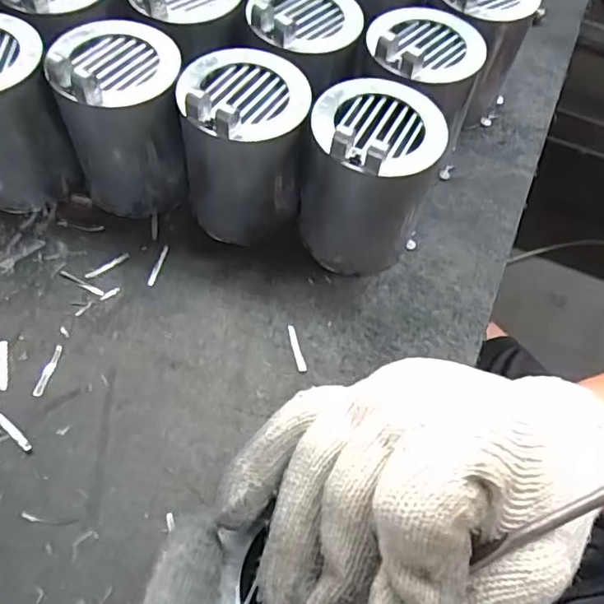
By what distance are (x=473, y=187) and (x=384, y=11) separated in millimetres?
163

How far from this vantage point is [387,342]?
401 millimetres

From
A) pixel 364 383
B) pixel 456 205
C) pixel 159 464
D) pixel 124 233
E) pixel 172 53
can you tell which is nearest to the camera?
pixel 364 383

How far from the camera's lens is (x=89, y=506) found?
320mm

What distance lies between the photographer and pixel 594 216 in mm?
1313

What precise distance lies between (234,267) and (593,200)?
46.64 inches

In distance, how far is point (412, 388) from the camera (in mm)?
210

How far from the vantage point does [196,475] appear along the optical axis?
13.23 inches

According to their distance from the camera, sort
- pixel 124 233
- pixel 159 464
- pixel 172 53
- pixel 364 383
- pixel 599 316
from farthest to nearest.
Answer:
pixel 599 316, pixel 124 233, pixel 172 53, pixel 159 464, pixel 364 383

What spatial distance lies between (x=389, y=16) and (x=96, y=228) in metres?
0.28

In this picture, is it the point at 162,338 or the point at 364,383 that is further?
the point at 162,338

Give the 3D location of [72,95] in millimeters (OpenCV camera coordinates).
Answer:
(-143, -129, 343)

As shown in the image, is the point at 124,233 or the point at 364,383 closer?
the point at 364,383

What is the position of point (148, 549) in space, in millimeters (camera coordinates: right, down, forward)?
(-88, 141, 313)

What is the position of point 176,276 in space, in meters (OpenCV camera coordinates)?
(-0.094, -0.019, 0.413)

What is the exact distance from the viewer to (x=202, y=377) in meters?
0.37

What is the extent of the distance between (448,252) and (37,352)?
1.032 feet

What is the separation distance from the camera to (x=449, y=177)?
0.49 meters

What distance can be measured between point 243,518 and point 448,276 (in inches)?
11.24

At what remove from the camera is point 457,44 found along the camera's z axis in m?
0.41

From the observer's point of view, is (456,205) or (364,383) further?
(456,205)

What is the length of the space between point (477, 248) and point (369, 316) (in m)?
0.11

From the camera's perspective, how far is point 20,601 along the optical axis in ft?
0.96
